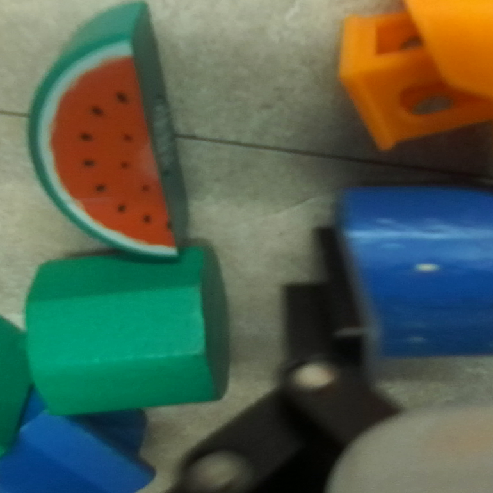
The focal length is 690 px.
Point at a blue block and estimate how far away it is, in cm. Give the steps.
Position in the image: (442, 269)
Edges: (433, 186), (438, 356)
Size in the image = sqrt((438 - 433)^2 + (356 - 186)^2) = 170 px
Physical size: about 3.9 cm
Depth = focal length * physical size / size in the image = 690 * 3.9 / 170 = 15.8 cm
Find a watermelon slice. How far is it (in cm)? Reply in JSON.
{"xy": [112, 146], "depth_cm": 13.6}
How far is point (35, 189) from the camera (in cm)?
16.7
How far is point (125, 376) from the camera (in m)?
0.15
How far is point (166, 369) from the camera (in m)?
0.15
